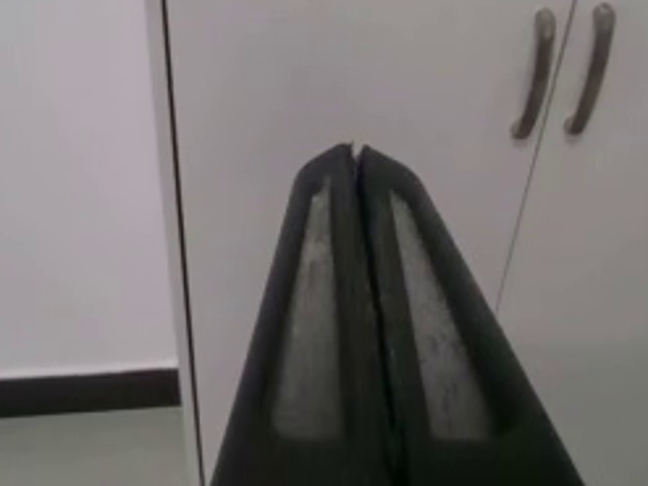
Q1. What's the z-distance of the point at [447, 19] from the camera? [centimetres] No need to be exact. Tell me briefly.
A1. In this image, the depth of the point at [447, 19] is roughly 49 centimetres.

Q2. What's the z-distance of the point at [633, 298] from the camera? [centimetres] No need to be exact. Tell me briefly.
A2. In this image, the depth of the point at [633, 298] is roughly 69 centimetres.

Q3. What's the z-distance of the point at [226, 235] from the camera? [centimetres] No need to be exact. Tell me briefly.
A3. In this image, the depth of the point at [226, 235] is roughly 56 centimetres.

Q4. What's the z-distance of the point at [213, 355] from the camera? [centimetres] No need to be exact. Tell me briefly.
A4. In this image, the depth of the point at [213, 355] is roughly 64 centimetres.

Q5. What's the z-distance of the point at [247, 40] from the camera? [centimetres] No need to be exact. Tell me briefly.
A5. In this image, the depth of the point at [247, 40] is roughly 47 centimetres.

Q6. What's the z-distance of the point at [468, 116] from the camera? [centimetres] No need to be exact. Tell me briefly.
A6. In this image, the depth of the point at [468, 116] is roughly 54 centimetres.

